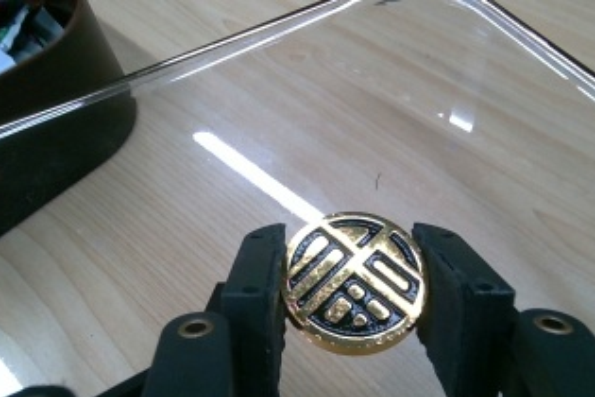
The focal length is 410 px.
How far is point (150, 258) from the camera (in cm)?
18.4
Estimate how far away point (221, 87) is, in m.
0.236
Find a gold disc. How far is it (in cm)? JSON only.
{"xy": [354, 288], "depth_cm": 8.7}
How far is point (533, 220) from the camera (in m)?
0.191
